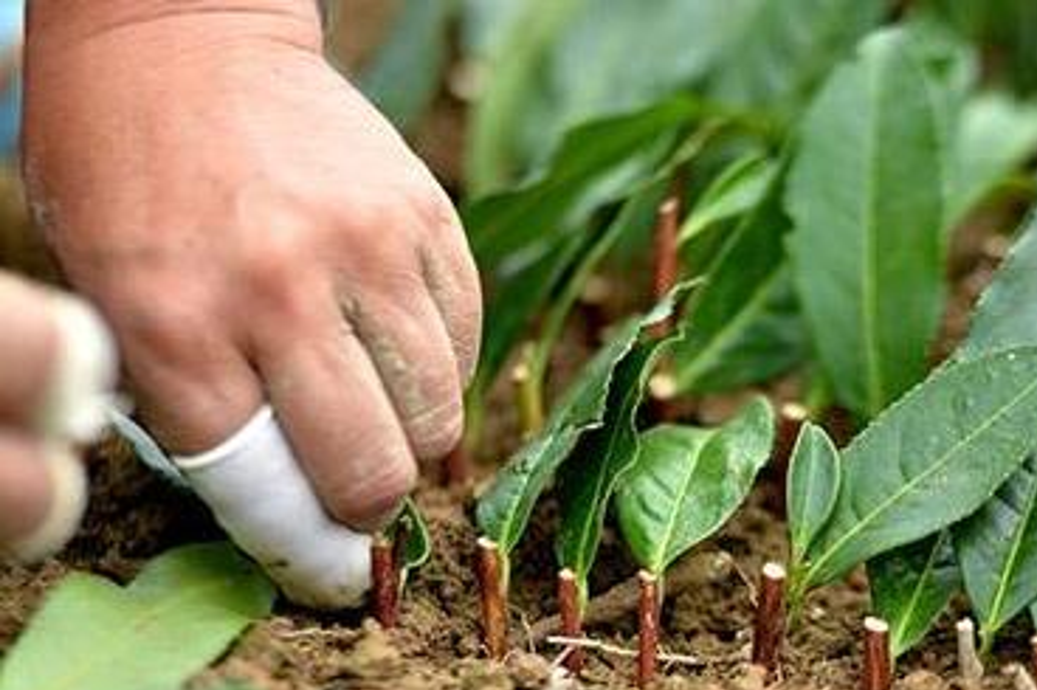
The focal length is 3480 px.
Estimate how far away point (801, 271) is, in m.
0.700
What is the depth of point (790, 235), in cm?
70.2
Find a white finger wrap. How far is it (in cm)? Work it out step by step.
Position in the image: (280, 516)
Opposite edges: (218, 446), (356, 604)
Apparent size = √((356 − 218)² + (604 − 446)²) = 210 px
Real size ≈ 3.5 cm
Distance from the camera = focal length × real size ÷ apparent size = 3480 × 3.5 ÷ 210 = 58.0 cm
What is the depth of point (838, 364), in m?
0.695
